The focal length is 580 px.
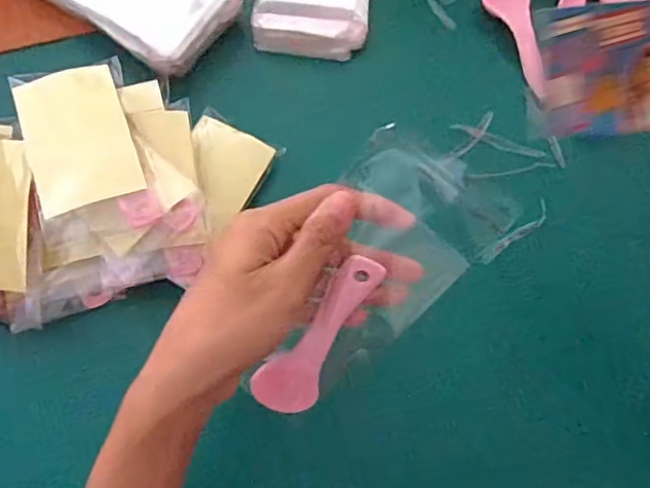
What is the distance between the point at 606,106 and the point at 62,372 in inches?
14.13

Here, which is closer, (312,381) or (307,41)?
(312,381)

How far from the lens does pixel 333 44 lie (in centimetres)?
43.5

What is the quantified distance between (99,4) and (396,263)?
0.305 meters

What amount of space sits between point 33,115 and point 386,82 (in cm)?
25.3

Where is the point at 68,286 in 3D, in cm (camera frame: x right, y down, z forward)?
(-16.4, 2.6, 36.1)

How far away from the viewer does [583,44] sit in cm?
25.7

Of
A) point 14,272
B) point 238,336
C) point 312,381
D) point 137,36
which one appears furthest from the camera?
point 137,36

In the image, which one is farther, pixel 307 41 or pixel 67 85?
pixel 307 41

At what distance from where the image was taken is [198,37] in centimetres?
41.4

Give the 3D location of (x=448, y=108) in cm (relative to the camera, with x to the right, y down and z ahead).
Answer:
(9.1, -10.2, 43.1)

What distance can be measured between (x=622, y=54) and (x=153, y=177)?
0.251 meters

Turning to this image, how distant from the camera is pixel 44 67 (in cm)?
43.6

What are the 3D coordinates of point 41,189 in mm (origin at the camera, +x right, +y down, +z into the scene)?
(-165, -32, 325)

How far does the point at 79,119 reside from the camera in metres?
0.338

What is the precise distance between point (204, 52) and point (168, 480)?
1.032 ft

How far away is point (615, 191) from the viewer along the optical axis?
37.0 centimetres

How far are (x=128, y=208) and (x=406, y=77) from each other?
0.235m

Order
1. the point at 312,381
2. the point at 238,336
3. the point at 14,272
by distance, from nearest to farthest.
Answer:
1. the point at 238,336
2. the point at 312,381
3. the point at 14,272

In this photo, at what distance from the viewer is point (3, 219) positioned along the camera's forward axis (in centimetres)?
34.4

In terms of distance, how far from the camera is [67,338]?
0.384m

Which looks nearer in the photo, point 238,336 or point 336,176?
point 238,336

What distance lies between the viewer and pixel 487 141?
0.415 m
